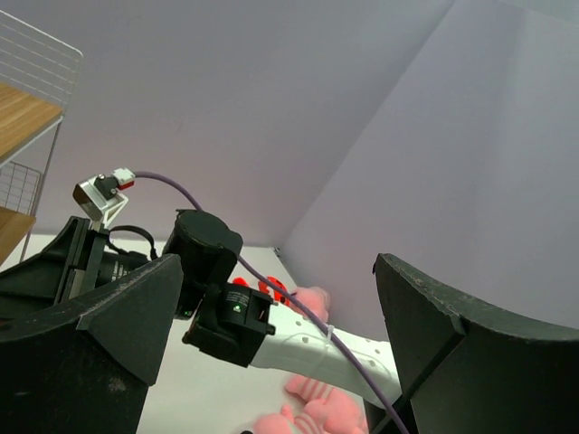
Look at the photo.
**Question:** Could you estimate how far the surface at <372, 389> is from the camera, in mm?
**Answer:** Close to 385 mm.

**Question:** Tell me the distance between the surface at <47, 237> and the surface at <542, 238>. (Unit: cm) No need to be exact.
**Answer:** That's roughly 106 cm.

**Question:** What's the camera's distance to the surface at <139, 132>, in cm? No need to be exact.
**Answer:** 73 cm from the camera.

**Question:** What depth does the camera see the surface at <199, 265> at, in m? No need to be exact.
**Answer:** Roughly 0.33 m from the viewpoint.

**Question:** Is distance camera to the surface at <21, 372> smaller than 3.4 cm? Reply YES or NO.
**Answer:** NO

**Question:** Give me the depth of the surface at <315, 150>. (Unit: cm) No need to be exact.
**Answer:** 103 cm.

